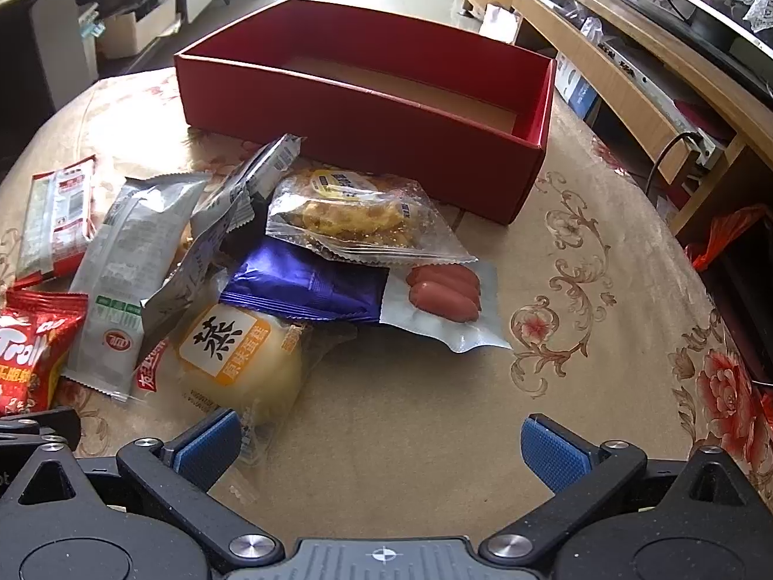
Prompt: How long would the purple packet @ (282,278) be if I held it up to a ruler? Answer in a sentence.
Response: End to end, the purple packet @ (282,278) spans about 7 centimetres.

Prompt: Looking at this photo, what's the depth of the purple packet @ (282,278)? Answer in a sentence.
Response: In camera coordinates, the purple packet @ (282,278) has a depth of 20 centimetres.

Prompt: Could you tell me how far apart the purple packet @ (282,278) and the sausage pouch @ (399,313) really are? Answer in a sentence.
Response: Measured in 3D, the distance from the purple packet @ (282,278) to the sausage pouch @ (399,313) is 6 centimetres.

